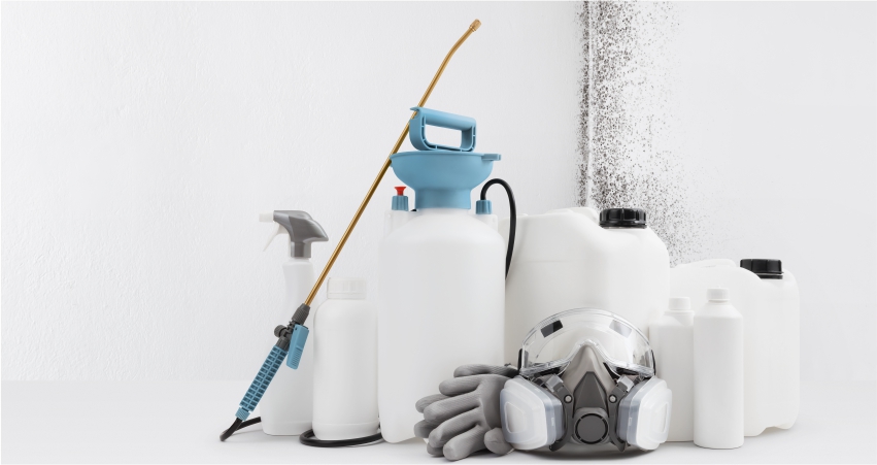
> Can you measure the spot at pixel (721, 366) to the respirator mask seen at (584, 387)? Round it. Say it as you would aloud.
Twenty centimetres
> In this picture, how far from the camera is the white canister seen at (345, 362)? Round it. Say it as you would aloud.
One hundred twenty-five centimetres
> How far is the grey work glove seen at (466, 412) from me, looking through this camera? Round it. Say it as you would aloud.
One hundred sixteen centimetres
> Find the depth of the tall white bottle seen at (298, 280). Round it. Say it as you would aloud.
One hundred thirty-one centimetres
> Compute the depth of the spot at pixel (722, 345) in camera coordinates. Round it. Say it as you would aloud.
One hundred twenty-one centimetres
